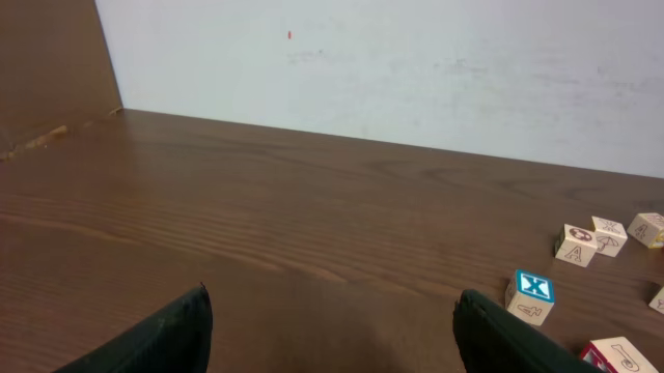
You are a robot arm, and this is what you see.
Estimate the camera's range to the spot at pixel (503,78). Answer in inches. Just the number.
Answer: 20.3
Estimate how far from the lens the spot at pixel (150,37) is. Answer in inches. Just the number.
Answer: 23.0
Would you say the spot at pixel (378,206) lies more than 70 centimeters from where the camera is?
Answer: no
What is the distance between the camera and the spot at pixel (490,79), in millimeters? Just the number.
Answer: 519
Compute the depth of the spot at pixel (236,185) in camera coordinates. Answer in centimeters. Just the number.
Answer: 45.5
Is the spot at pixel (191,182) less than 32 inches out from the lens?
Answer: yes
